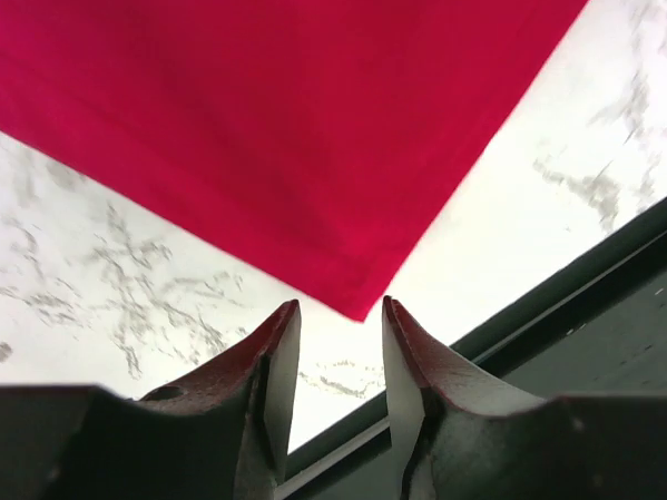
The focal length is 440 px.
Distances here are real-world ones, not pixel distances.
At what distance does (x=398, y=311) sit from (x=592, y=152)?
0.360ft

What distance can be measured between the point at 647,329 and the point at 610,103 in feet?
0.389

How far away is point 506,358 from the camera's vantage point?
0.218 metres

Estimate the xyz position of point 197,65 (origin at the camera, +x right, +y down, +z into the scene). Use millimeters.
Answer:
(-45, -62, 147)

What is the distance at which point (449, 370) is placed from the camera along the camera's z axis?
0.088 m

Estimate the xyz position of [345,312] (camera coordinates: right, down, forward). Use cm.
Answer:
(0.6, 2.8, 19.6)

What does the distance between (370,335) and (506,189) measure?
88 mm

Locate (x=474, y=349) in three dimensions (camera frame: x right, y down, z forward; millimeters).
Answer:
(71, 50, 215)

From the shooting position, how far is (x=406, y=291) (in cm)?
19.4

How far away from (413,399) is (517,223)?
0.410 feet

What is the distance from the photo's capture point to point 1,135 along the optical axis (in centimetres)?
15.3

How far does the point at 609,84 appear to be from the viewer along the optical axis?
16.0cm

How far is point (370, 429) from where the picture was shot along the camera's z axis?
0.769 ft

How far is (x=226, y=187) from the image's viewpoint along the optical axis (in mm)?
167

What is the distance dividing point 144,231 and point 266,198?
50mm

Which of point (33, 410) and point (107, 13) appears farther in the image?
point (107, 13)

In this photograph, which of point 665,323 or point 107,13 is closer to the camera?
point 107,13

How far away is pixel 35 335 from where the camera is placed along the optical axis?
0.190 meters

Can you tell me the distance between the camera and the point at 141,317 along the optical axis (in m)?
0.190

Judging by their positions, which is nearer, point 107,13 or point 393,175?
point 107,13

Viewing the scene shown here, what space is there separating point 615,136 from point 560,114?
2.7 cm

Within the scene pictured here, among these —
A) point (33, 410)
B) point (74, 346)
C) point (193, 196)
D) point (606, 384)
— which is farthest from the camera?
point (606, 384)

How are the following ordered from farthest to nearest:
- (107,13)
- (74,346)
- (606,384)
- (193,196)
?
(606,384), (74,346), (193,196), (107,13)
